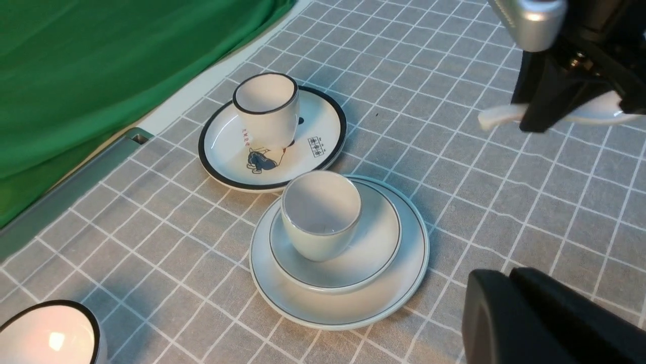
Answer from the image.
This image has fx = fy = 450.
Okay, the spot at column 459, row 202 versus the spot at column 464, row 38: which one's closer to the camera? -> spot at column 459, row 202
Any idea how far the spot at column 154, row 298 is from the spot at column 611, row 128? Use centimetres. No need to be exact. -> 56
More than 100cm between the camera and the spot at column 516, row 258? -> no
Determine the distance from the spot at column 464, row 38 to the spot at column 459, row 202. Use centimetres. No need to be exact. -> 32
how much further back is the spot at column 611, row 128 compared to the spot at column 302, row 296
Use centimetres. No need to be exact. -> 11
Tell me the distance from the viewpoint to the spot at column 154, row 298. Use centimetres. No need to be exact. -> 47
